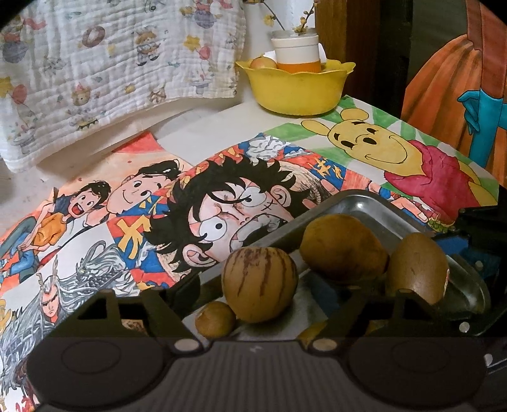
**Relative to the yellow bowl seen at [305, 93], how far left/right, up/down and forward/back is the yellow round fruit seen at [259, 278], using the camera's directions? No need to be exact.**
8 centimetres to the left, 24 centimetres down, 20 centimetres back

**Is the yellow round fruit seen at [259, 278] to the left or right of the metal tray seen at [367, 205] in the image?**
left

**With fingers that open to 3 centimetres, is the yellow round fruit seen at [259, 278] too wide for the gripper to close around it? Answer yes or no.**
yes

